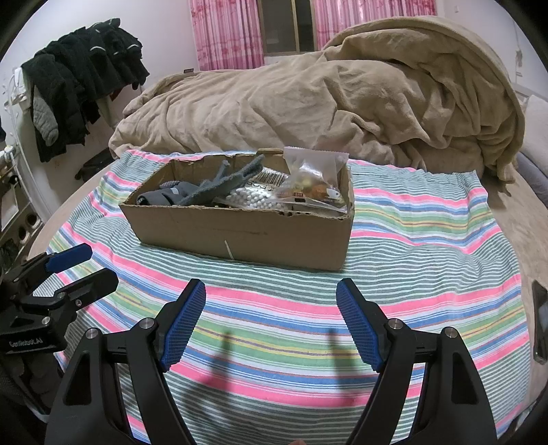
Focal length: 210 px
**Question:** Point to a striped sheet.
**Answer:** 428,240

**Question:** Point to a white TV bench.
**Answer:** Not in view

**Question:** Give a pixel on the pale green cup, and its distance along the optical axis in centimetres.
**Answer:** Pale green cup not visible

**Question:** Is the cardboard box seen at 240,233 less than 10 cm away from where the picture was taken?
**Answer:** No

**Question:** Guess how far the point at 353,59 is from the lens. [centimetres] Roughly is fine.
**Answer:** 35

